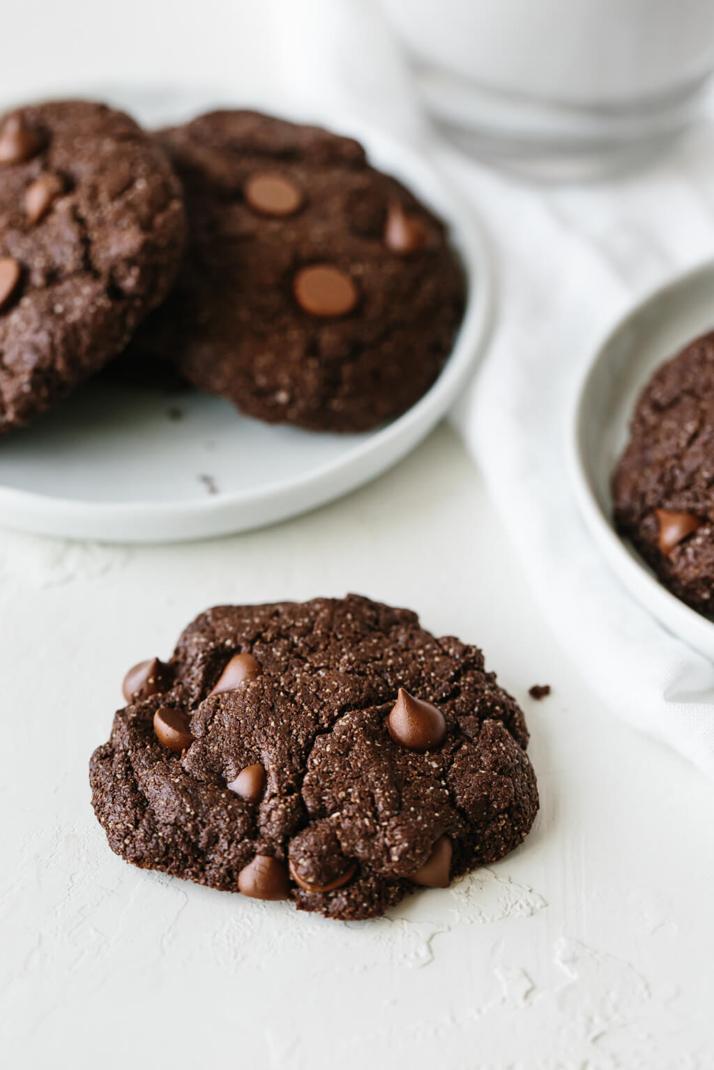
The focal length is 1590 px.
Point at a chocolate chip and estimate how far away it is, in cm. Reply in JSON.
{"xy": [415, 722], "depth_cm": 28.1}
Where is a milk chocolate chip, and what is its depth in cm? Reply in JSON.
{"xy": [323, 886], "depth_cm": 27.0}
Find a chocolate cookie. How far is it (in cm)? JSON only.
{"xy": [315, 758], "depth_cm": 28.0}
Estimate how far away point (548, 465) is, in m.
0.351
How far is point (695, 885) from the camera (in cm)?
28.3
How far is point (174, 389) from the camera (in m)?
0.367
